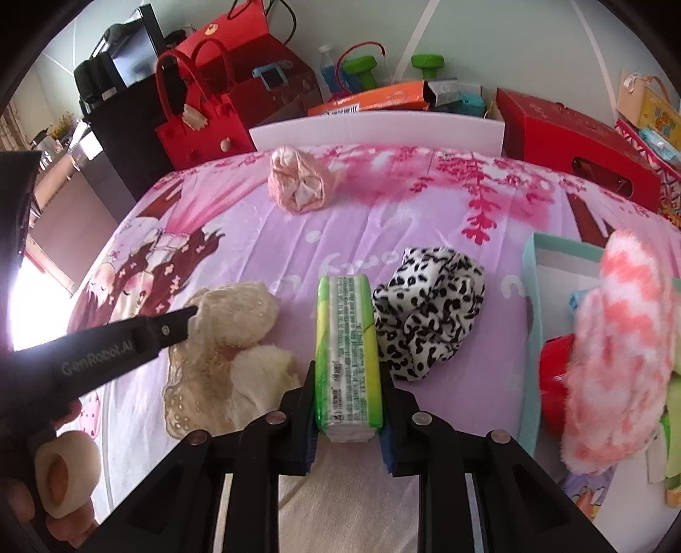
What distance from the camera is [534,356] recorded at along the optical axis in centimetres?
11.0

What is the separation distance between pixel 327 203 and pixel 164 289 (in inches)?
7.34

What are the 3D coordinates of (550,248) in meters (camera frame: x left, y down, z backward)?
(-0.151, -0.038, -0.145)

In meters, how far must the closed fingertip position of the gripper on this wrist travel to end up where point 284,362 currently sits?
0.03

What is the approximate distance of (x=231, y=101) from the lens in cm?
31.8

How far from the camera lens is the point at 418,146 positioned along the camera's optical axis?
30.7 cm

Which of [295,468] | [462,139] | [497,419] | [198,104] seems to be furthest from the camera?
[198,104]

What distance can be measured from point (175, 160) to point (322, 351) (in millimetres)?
665

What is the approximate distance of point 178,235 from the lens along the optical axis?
0.27 m

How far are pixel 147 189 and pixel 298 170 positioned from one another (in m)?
0.56

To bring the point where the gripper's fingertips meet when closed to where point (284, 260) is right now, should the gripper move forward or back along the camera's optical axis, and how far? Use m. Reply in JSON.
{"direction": "forward", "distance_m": 0.079}

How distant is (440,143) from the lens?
0.958 ft

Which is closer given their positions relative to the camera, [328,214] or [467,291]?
[467,291]

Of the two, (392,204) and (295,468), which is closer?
(295,468)

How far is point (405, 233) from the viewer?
201 millimetres

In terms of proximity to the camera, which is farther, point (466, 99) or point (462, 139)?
point (466, 99)

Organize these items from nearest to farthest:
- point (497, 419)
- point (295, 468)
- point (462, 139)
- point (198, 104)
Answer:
point (295, 468) < point (497, 419) < point (462, 139) < point (198, 104)

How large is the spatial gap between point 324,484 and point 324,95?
75.6 centimetres

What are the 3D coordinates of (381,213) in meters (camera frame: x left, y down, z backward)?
(-0.032, -0.076, -0.219)

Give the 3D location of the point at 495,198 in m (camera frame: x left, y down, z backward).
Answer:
(-0.144, -0.098, -0.207)

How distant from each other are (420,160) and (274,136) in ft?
0.85

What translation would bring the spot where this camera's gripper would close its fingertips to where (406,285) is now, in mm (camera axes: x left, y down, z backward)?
(-31, -44, -4)

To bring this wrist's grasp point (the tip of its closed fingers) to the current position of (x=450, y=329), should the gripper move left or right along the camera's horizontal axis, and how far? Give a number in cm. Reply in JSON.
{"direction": "right", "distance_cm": 5.3}

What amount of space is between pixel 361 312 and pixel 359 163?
9.33 inches

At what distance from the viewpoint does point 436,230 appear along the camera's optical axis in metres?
0.20

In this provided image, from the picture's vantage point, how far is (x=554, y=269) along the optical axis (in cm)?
15.3

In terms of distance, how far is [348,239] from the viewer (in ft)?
0.68
